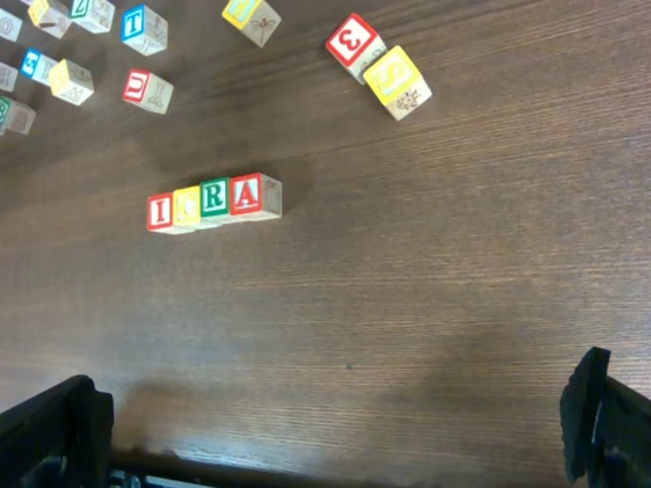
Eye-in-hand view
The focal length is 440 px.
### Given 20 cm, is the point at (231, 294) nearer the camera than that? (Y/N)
N

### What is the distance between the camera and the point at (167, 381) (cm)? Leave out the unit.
39.2

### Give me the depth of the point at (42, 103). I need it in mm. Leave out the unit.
527

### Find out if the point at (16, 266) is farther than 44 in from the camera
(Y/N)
N

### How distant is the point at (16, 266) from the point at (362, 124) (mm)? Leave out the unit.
452

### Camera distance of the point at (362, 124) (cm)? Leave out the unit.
33.4

